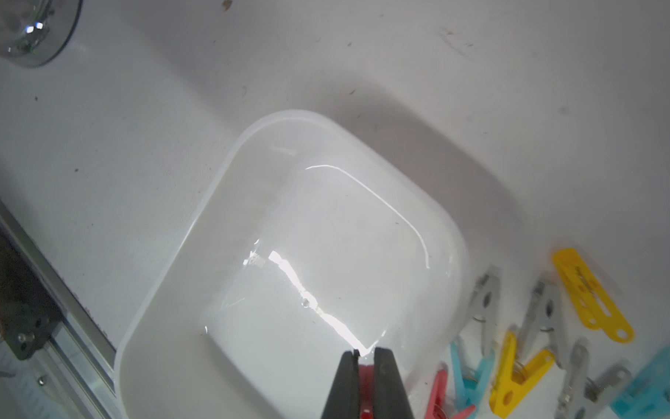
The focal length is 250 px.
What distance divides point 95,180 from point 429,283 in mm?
341

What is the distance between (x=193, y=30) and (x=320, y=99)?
14.1cm

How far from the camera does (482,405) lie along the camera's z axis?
0.18m

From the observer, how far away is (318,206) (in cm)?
20.8

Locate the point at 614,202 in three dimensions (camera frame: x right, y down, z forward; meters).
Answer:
(0.194, -0.005, 0.166)

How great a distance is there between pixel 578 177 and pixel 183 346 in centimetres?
33.2

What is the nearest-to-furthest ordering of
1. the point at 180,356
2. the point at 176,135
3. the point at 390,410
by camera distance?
the point at 390,410
the point at 180,356
the point at 176,135

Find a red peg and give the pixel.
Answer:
[365,375]

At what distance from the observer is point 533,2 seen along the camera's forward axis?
0.18 meters

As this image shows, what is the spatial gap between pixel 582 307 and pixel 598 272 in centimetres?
2.6

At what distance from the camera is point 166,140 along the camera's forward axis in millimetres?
244

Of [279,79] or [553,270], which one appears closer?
[553,270]

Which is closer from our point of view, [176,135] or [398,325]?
[398,325]

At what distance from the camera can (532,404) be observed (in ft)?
0.58

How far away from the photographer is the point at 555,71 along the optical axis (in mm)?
174

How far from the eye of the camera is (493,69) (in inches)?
7.17

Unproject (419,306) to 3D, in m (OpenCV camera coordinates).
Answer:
(0.066, 0.070, 0.188)

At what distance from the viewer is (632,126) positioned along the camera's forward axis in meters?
0.16
